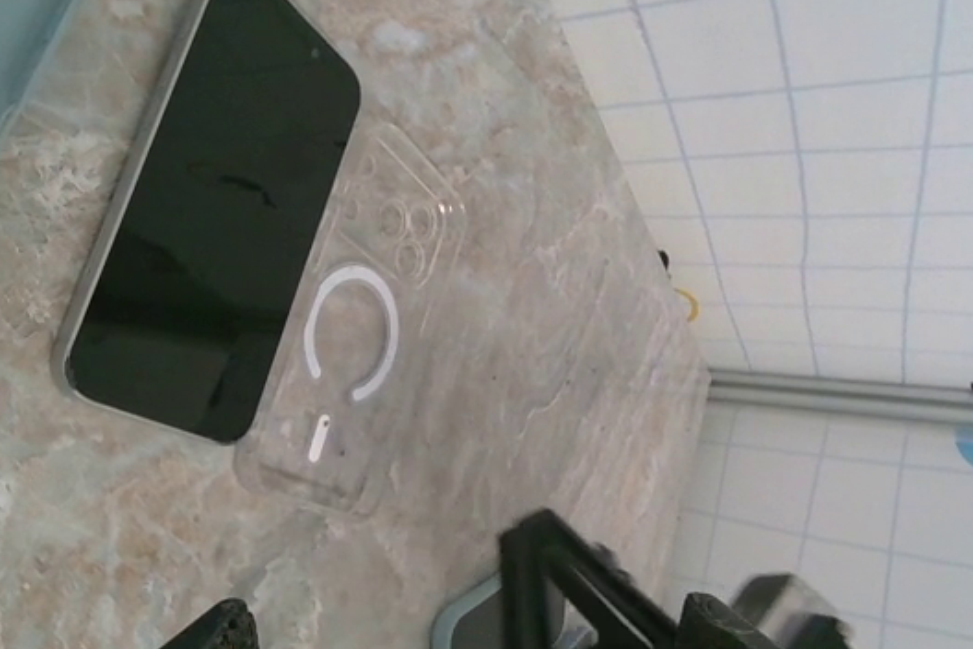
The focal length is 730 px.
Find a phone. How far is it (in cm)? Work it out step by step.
Pixel: (211, 200)
Opposite edges: (142, 417), (290, 2)
Apparent size = √((290 − 142)² + (417 − 2)²) = 441 px
Actual size ≈ 14.5 cm
Depth = focal length × actual size ÷ apparent size = 730 × 14.5 ÷ 441 = 24.0 cm
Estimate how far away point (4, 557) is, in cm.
19.1
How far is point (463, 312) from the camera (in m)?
0.370
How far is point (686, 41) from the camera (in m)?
0.439
